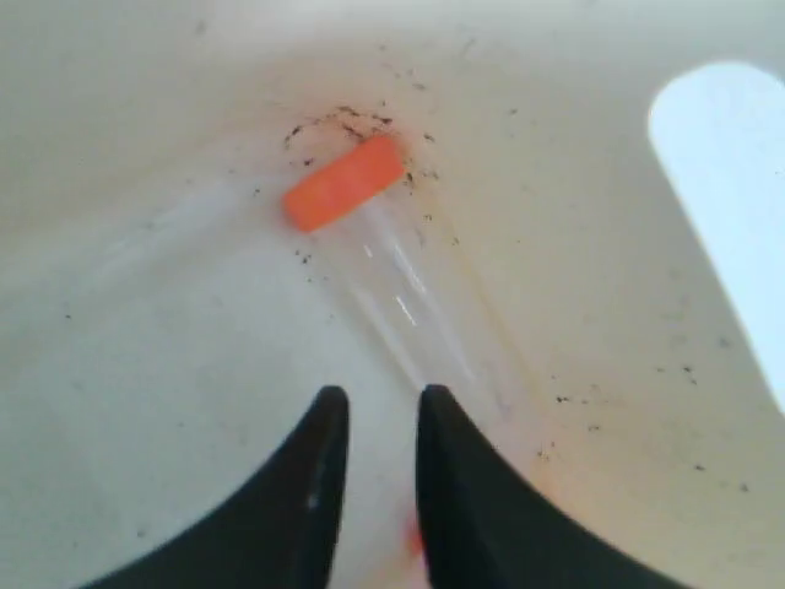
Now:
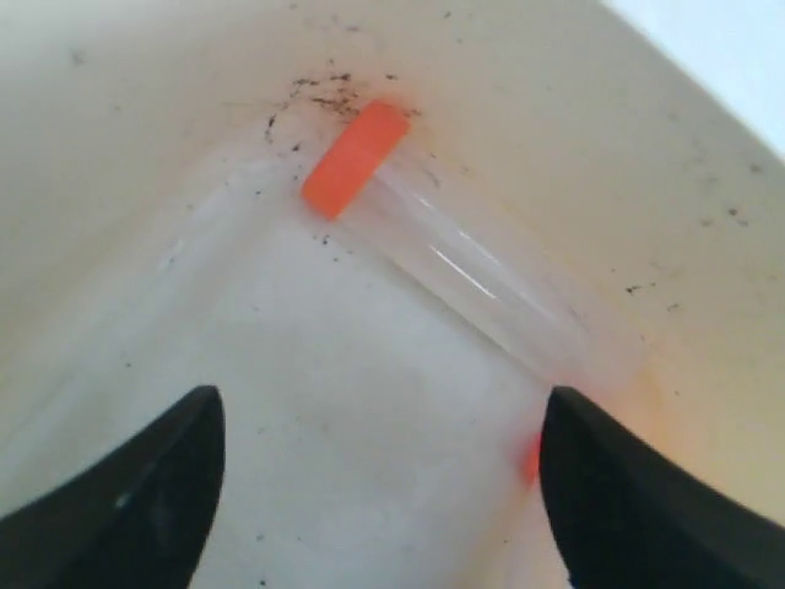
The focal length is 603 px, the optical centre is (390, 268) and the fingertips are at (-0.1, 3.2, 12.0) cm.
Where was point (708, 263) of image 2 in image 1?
[645, 403]
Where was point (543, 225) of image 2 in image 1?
[506, 315]
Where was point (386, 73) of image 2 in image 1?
[426, 132]
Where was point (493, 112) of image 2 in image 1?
[509, 204]
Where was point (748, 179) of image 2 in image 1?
[715, 350]
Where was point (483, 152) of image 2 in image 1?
[480, 233]
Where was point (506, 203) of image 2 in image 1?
[478, 283]
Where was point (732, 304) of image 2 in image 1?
[651, 444]
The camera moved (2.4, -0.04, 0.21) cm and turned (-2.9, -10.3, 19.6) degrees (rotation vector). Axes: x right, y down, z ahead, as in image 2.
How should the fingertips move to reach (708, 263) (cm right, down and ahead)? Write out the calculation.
In image 1: (645, 403)
Lens distortion: small
Without the rotation = (645, 403) rotated by (2.9, 10.3, -19.6) degrees = (810, 263)
Shift in x = 810 - 708 = 102 px
Pixels from centre = 810 - 390 = 420 px
Depth = (focal length * move right - pixels from centre * move ahead) / shift = (603 * 2.4 - 420 * 0.21) / 102 = (1447.2 - 88.2) / 102 = 1359 / 102 = 13.3 cm
Right of the camera = (x - centre x) * depth / focal length = (708 - 390) * 13.3 / 603 = 7.0 cm
Down from the camera = (y - centre y) * depth / focal length = (263 - 268) * 13.3 / 603 = -0.1 cm
From the fingertips = (right, down, depth) - fingertips = (7.0, -0.1, 13.3) - (-0.1, 3.2, 12.0) = (7.1, -3.3, 1.3) cm
Between the fingers? no
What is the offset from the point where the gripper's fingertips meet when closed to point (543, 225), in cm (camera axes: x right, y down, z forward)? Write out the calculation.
In image 1: (506, 315)
Lens distortion: small
Without the rotation = (506, 315) rotated by (2.9, 10.3, -19.6) degrees = (626, 224)
Shift in x = 626 - 543 = 83 px
Pixels from centre = 626 - 390 = 236 px
Depth = (focal length * move right - pixels from centre * move ahead) / shift = (603 * 2.4 - 236 * 0.21) / 83 = (1447.2 - 49.56) / 83 = 1397.64 / 83 = 16.8 cm
Right of the camera = (x - centre x) * depth / focal length = (543 - 390) * 16.8 / 603 = 4.3 cm
Down from the camera = (y - centre y) * depth / focal length = (225 - 268) * 16.8 / 603 = -1.2 cm
From the fingertips = (right, down, depth) - fingertips = (4.3, -1.2, 16.8) - (-0.1, 3.2, 12.0) = (4.4, -4.4, 4.8) cm
Between the fingers? no
